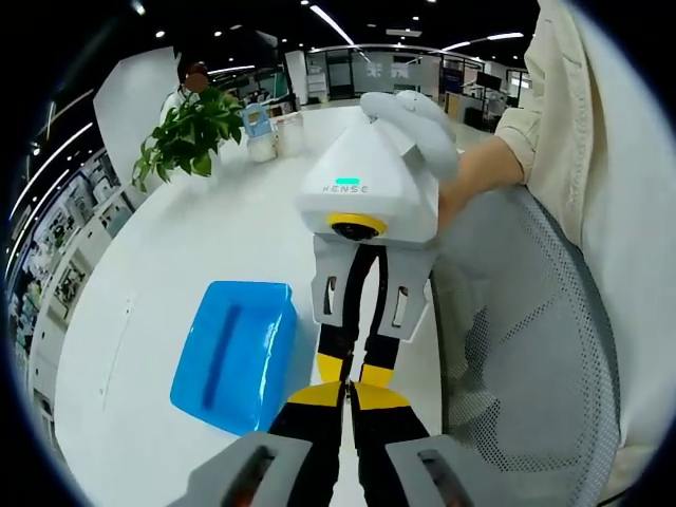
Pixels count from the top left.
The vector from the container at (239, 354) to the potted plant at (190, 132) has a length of 526mm.
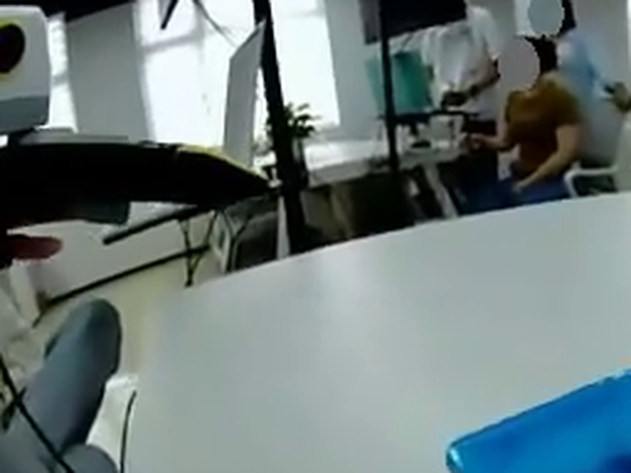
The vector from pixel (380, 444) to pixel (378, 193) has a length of 2590mm.
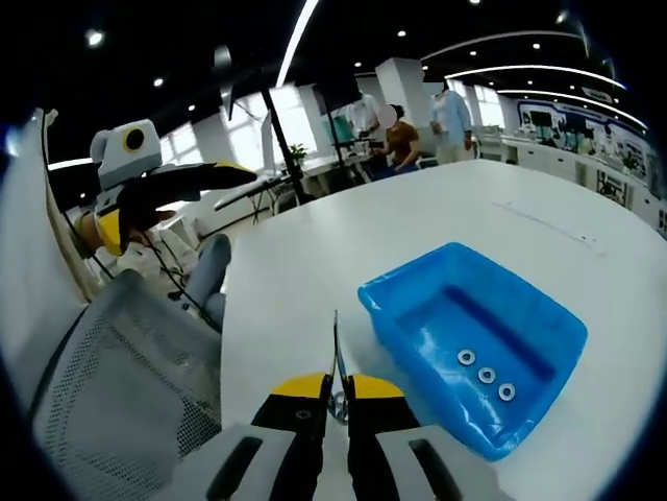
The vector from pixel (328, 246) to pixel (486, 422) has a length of 346mm.
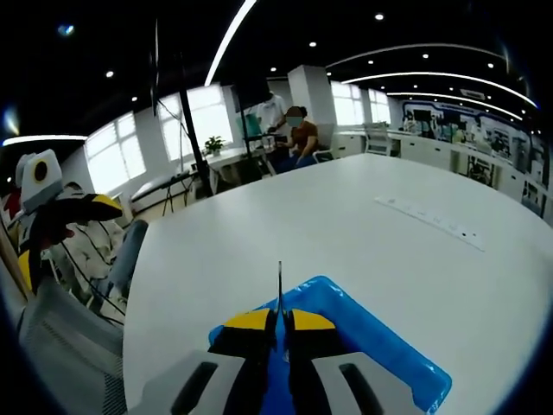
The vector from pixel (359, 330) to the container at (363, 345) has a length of 18mm.
